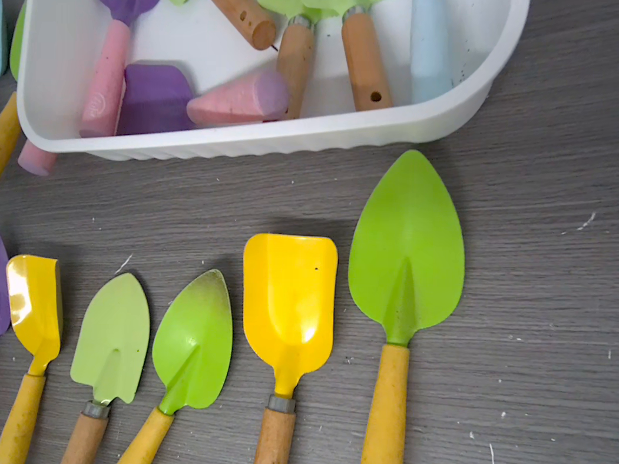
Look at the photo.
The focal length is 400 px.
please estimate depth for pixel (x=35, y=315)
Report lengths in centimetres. 36.3cm
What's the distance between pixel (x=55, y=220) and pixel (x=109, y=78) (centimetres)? 14.2cm
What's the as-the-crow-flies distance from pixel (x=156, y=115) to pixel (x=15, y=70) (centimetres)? 21.4cm
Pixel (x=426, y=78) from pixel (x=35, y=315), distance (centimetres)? 37.7cm
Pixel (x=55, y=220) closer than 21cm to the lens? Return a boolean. false
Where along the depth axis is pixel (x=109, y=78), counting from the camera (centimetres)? 34.5cm
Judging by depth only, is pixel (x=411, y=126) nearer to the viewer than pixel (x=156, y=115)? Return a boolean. true
